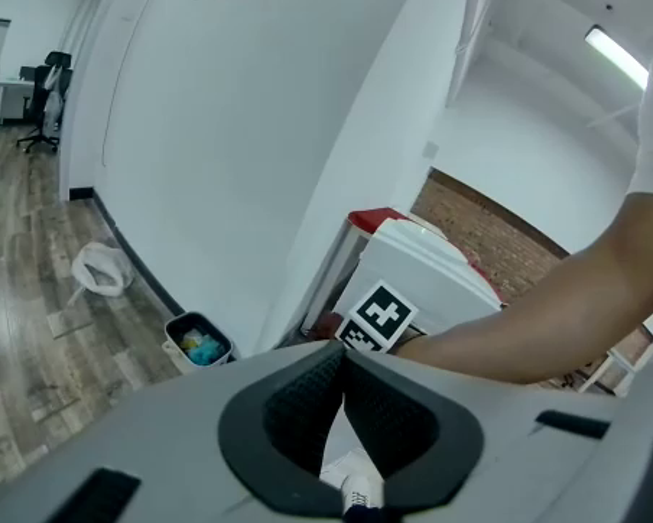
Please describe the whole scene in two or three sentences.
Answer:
A dark gripper is seen up close in a white-walled room, with a person's bare arm reaching in from the right next to black-and-white square markers. On the left, a small bin with some items in it and a white bag sit on the floor, and a black office chair stands further back. A white and red object and a brick-patterned area are visible behind the arm.
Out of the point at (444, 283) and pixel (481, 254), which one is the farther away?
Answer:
Pixel (481, 254), I'd say.
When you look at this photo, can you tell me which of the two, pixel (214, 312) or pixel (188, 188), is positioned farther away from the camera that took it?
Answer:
The more distant is pixel (214, 312).
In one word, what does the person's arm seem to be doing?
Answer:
Reaching
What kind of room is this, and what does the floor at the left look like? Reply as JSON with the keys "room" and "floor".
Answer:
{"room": "indoor room with white walls", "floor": "wood-look planks in grey and brown"}
